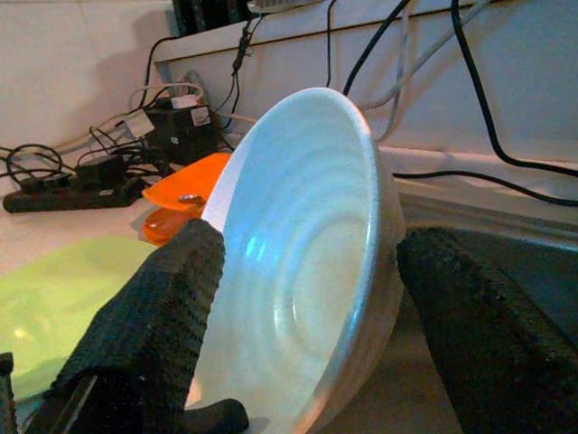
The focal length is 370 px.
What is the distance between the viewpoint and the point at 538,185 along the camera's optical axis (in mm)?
376

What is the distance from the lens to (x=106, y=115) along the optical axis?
0.783 meters

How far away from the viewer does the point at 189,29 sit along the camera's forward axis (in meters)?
0.753

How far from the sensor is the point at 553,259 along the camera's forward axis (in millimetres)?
323

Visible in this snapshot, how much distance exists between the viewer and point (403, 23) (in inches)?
15.70

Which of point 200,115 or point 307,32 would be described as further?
point 200,115

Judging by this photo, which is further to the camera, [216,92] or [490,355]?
[216,92]

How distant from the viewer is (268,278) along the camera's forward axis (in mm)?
220

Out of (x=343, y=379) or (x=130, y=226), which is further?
(x=130, y=226)

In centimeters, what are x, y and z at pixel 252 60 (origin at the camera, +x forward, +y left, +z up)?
(62.3, 6.0, 26.6)

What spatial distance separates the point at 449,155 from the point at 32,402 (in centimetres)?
46.6

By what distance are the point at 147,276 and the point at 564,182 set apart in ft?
1.394

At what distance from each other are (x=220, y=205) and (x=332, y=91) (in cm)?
11.8

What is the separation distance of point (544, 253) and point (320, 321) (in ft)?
0.855

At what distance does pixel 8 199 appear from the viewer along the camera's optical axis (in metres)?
0.623

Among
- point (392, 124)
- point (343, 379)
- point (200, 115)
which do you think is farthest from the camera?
point (200, 115)

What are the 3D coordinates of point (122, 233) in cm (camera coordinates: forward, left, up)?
(48.6, 22.2, -2.7)

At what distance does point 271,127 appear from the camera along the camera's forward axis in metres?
0.203

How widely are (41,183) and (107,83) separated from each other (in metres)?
0.273

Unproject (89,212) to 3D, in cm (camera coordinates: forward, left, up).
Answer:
(58.7, 32.2, 0.2)

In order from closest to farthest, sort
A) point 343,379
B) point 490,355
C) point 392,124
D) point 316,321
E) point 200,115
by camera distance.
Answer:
point 490,355
point 343,379
point 316,321
point 392,124
point 200,115

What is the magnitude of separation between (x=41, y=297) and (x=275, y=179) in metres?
0.303

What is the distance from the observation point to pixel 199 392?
0.186 m
